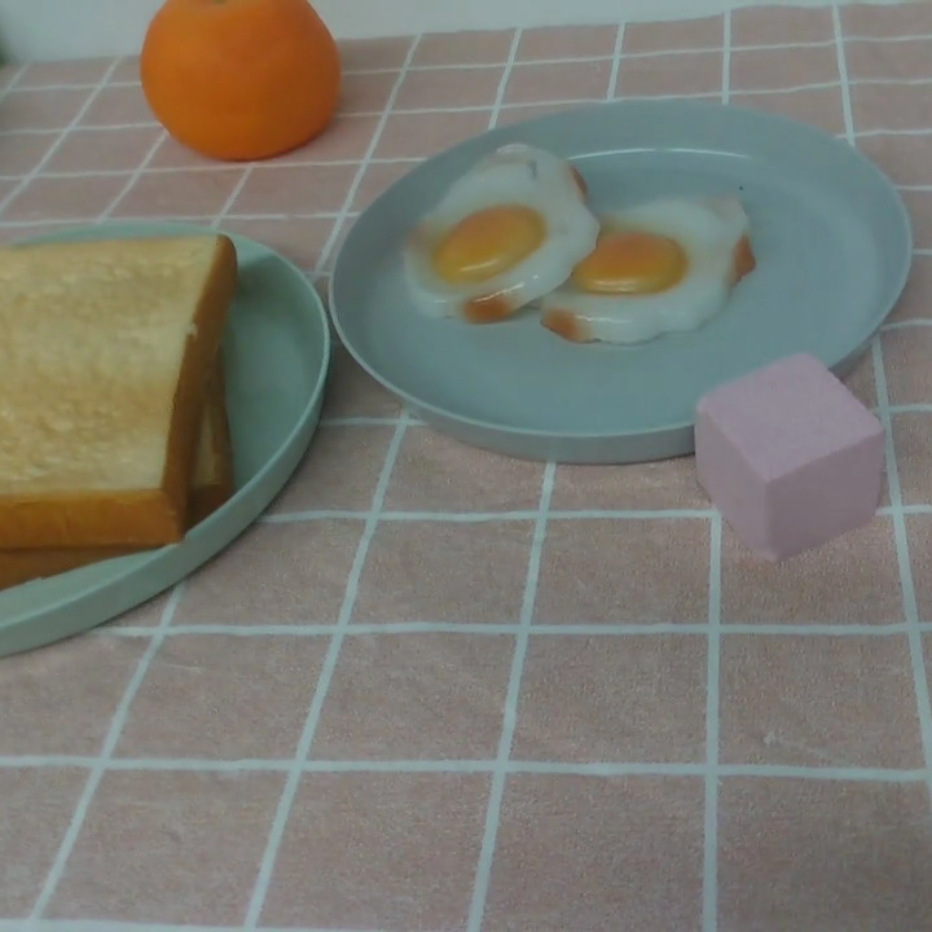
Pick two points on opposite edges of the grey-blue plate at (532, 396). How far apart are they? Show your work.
Real size ~ 18.3 cm
Edges: (332, 282), (904, 282)
Apparent size = 904 - 332 = 572 px
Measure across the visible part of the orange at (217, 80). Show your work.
Real size ~ 7.6 cm
Edges: (141, 80), (339, 80)
Apparent size = 339 - 141 = 198 px
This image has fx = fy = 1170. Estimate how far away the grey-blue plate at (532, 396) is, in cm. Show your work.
Depth = focal length * real size / apparent size = 1170 * 18.3 / 572 = 37.4 cm
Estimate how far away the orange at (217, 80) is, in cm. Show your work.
Depth = focal length * real size / apparent size = 1170 * 7.6 / 198 = 44.9 cm
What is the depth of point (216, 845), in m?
0.262
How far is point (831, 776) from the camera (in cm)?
25.8
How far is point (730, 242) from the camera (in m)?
0.394
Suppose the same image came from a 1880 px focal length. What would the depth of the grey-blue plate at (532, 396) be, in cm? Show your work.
Depth = focal length * real size / apparent size = 1880 * 18.3 / 572 = 60.1 cm
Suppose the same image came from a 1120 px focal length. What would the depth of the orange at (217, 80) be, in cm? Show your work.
Depth = focal length * real size / apparent size = 1120 * 7.6 / 198 = 43.0 cm
